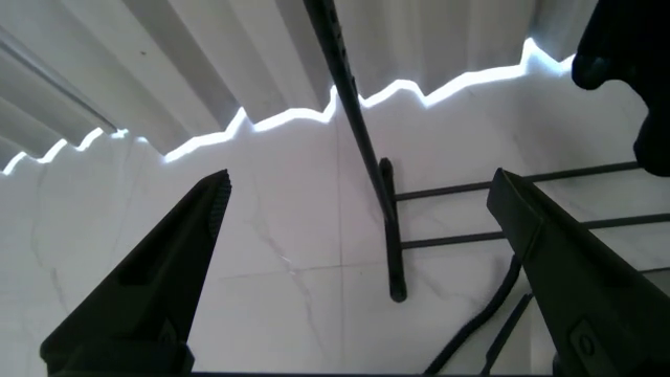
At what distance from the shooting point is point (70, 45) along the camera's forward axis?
2.971 feet

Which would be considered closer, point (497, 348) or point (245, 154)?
point (497, 348)

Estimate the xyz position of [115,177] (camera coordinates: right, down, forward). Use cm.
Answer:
(-77.5, -4.3, 123.3)

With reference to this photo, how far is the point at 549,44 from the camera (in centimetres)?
96.0

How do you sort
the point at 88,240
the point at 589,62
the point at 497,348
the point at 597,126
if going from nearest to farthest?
the point at 589,62, the point at 497,348, the point at 597,126, the point at 88,240

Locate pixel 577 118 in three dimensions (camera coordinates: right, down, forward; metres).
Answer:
(0.676, -0.192, 0.917)

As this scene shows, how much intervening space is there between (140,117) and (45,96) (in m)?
0.38

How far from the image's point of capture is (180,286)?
0.16m

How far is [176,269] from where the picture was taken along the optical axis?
0.16m

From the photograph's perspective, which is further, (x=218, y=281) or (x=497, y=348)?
(x=218, y=281)

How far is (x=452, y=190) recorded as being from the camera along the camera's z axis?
36.22 inches

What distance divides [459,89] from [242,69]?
0.66m

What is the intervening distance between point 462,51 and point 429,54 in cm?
9.6

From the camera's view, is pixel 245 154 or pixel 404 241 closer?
pixel 404 241

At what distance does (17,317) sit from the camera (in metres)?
1.06

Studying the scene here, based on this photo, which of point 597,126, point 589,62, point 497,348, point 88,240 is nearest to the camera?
point 589,62

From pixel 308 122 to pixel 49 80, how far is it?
2.794ft

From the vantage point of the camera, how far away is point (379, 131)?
1.06 metres

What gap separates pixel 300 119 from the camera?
3.766 ft

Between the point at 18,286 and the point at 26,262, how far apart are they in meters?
0.08

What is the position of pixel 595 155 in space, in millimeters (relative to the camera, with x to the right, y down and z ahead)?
(685, -87, 866)

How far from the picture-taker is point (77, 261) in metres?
1.10

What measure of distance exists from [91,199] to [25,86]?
423mm
